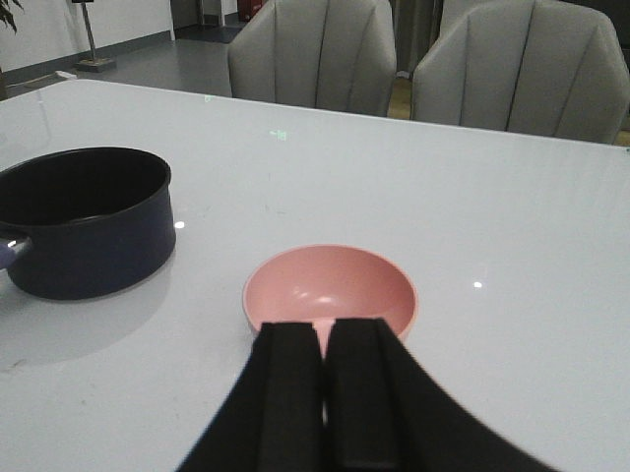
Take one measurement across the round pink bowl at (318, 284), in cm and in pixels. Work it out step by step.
True size ≈ 13.3 cm
Opposite edges: (243, 298), (416, 298)
Apparent size = 416 - 243 = 173 px
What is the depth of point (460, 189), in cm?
65.0
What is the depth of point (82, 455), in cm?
31.8
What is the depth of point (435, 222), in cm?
57.5
